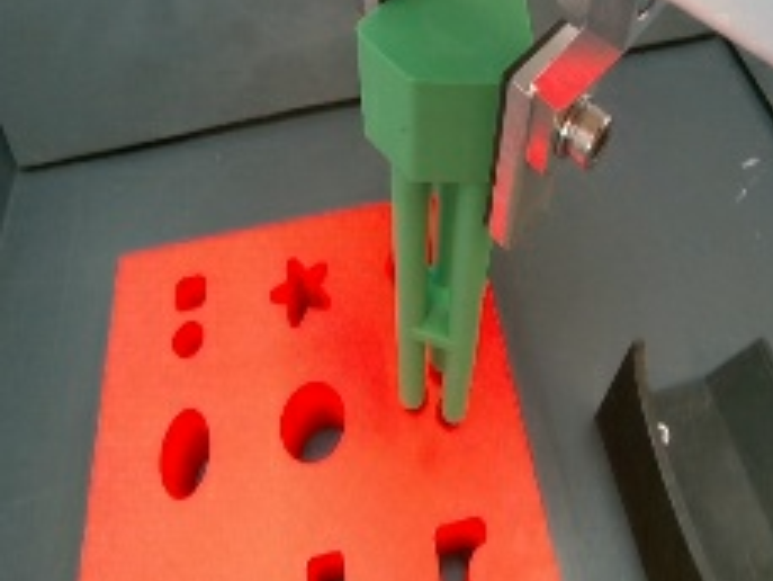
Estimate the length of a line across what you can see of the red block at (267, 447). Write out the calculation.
True size ≈ 23.3 cm
Endpoints: (96, 447), (528, 447)
Size in the image = 528 - 96 = 432 px
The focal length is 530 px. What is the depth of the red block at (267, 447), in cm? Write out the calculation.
Distance = focal length * true size / size in the image = 530 * 23.3 / 432 = 28.6 cm
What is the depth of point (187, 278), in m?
0.332
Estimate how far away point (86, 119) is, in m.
0.432
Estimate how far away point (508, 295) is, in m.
0.383
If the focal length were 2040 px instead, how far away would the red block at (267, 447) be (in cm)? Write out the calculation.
Distance = focal length * true size / size in the image = 2040 * 23.3 / 432 = 110.0 cm
